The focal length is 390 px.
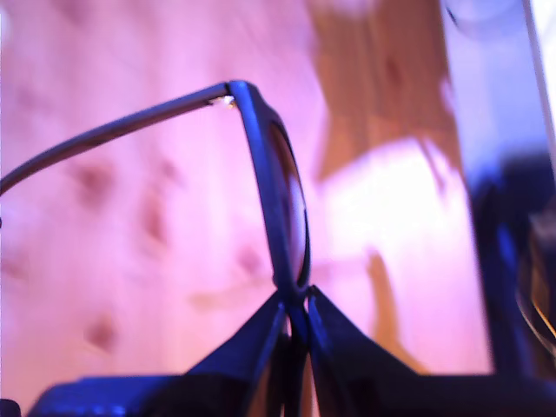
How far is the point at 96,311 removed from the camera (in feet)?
1.108

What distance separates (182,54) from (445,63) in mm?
208

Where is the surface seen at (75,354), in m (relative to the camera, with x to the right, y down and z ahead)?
(-0.181, 0.122, 0.342)

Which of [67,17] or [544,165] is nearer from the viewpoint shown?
[544,165]

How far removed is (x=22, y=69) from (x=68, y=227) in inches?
7.41

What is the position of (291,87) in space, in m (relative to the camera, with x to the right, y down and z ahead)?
(0.005, -0.092, 0.289)

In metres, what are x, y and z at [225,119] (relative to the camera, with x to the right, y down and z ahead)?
(-0.046, -0.074, 0.308)

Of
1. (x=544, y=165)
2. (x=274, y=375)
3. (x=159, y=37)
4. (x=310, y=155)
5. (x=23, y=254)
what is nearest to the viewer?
(x=274, y=375)

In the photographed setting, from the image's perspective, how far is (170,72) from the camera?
13.18 inches

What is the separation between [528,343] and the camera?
0.707 feet

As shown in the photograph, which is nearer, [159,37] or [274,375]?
[274,375]

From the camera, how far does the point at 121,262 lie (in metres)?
0.333

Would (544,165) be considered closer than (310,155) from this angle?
Yes

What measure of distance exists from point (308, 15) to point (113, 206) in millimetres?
224

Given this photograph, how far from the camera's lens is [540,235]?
0.720 feet

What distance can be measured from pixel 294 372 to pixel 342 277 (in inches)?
6.13

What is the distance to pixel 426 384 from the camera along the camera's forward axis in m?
0.056

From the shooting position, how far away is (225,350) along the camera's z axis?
9.0 cm

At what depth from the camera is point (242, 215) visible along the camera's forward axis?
0.293 meters

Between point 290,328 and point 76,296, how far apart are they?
30.9cm

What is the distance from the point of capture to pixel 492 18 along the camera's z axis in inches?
9.48

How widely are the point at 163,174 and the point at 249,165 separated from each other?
0.080 meters

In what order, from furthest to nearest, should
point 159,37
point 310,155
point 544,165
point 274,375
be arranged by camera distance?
point 159,37, point 310,155, point 544,165, point 274,375
